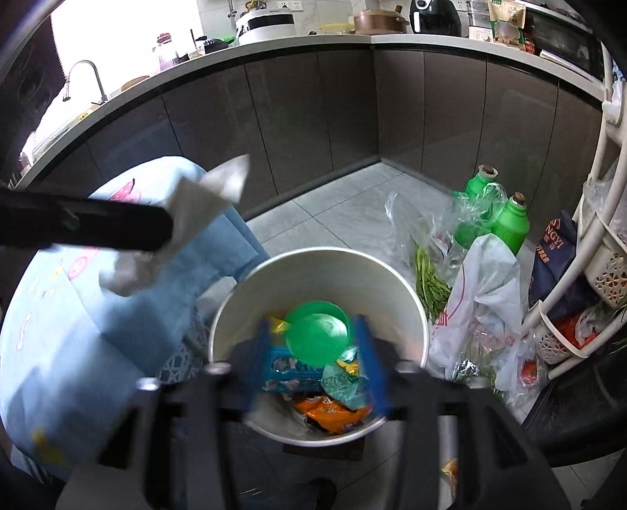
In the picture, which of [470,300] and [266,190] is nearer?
[470,300]

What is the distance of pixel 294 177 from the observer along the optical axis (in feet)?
3.691

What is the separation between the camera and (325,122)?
1020mm

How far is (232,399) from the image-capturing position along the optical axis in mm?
65

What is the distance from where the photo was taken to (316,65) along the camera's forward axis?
2.647 ft

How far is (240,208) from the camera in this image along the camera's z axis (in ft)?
3.481

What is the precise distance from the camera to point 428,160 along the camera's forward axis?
1.042 meters

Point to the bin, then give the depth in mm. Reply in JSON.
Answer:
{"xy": [243, 298], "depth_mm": 247}

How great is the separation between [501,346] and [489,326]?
0.077 meters

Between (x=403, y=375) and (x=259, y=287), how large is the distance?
0.681 feet

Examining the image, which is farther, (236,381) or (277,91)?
(277,91)

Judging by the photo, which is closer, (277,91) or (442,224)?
(442,224)

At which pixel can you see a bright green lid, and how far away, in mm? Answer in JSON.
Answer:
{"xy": [318, 334], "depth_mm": 124}

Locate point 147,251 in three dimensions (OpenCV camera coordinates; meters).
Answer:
(-0.061, -0.004, 0.072)

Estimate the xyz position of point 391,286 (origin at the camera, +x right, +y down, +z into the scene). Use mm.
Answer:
(76, 26, 229)

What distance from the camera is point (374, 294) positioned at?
0.847 feet

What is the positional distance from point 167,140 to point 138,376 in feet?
2.926

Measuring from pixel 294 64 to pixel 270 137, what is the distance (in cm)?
35.8

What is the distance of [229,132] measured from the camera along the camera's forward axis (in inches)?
32.25
